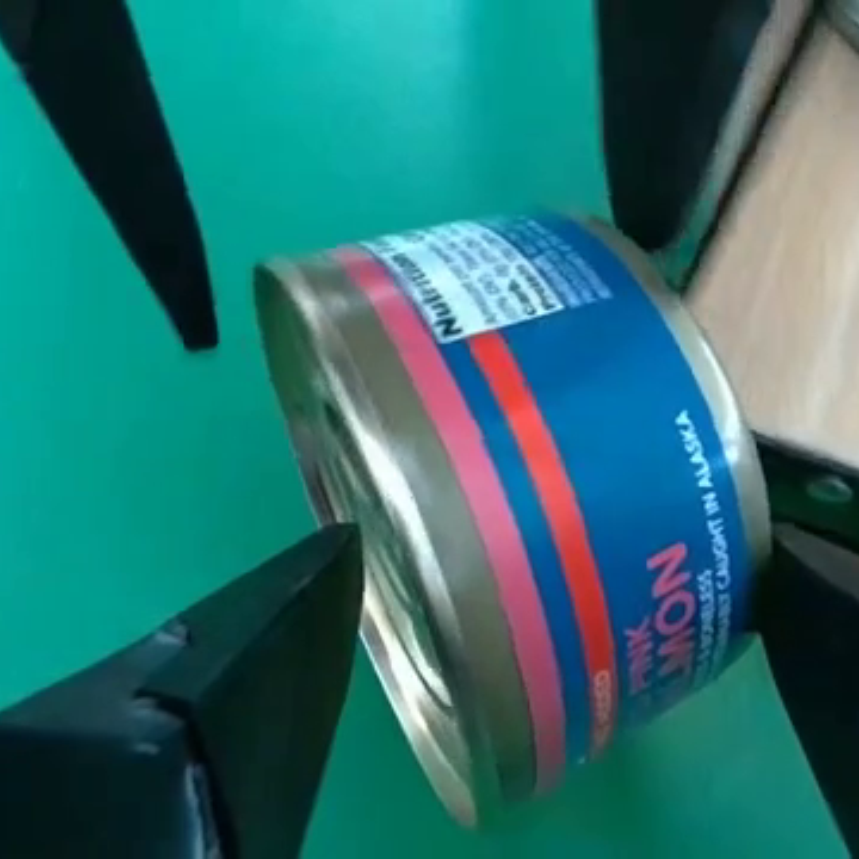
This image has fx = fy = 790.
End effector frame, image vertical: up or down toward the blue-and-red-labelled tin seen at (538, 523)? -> I'd say up.
